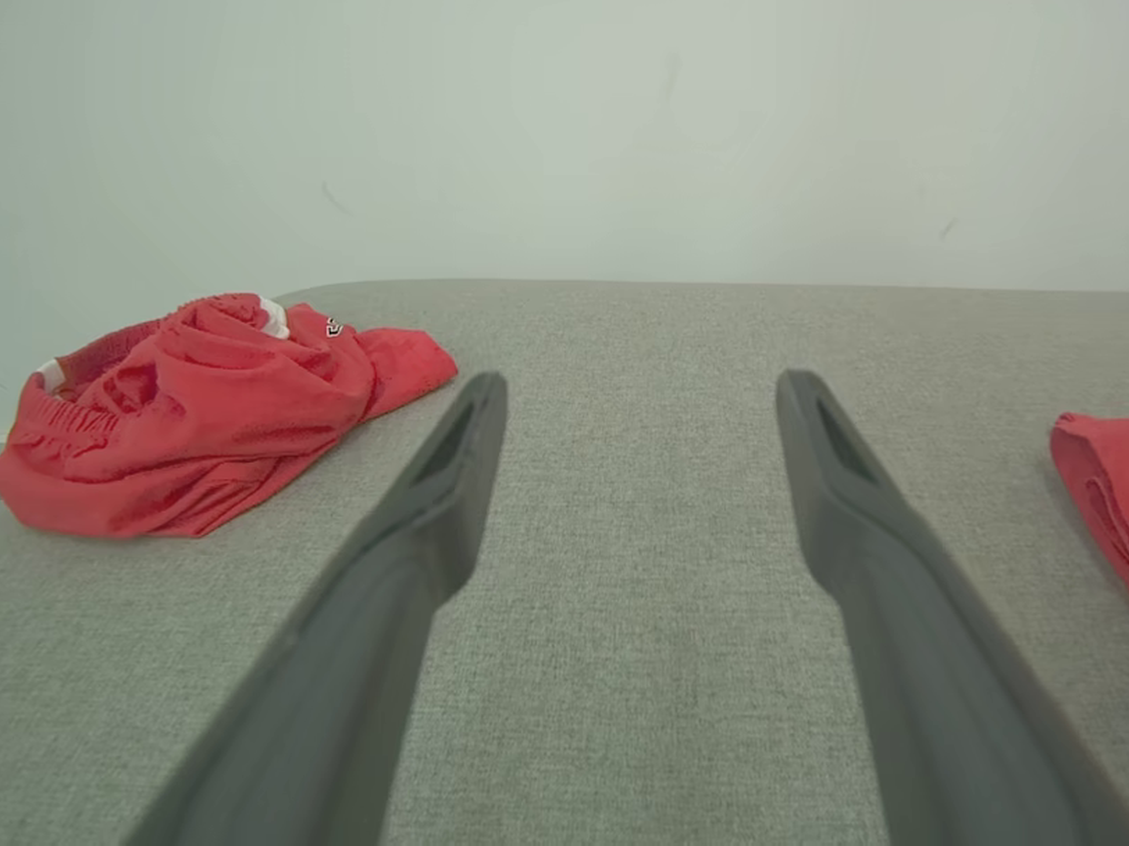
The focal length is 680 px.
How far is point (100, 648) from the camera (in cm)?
23.0
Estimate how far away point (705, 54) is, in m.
0.579
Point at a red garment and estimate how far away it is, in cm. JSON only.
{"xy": [196, 410], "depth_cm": 26.7}
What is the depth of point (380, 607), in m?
0.069
